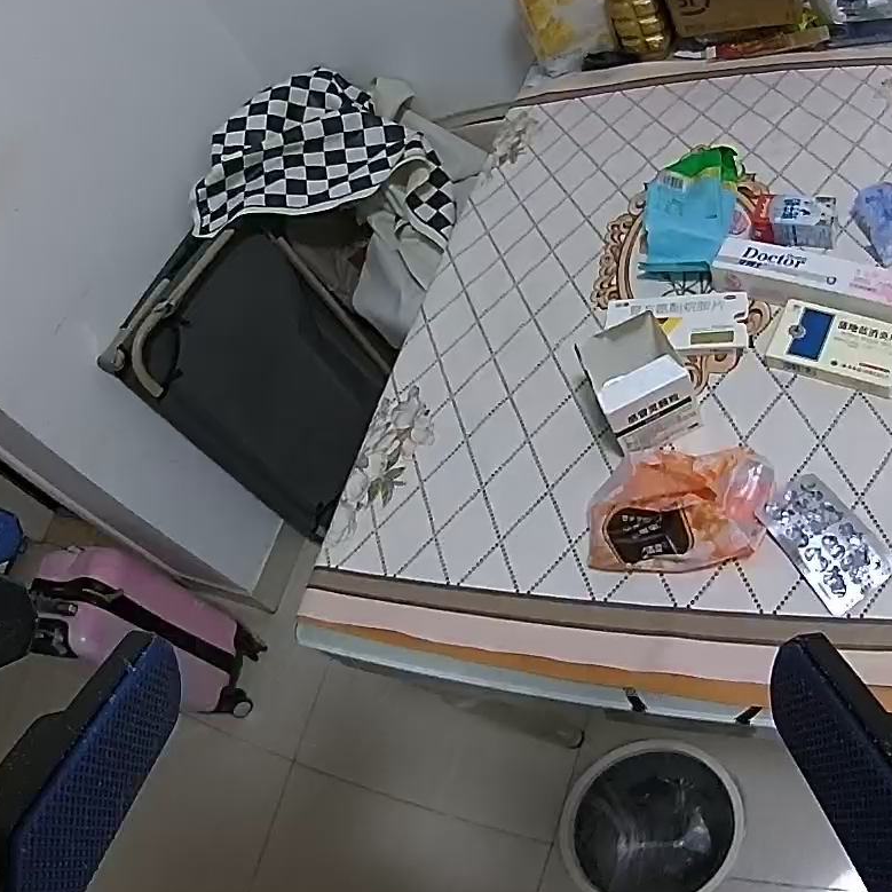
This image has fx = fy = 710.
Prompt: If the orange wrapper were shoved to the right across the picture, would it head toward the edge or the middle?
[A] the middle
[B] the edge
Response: B

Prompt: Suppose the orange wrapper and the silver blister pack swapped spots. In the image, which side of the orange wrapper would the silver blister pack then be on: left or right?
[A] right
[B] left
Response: B

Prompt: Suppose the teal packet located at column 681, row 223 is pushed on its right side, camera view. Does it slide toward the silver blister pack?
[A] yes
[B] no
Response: B

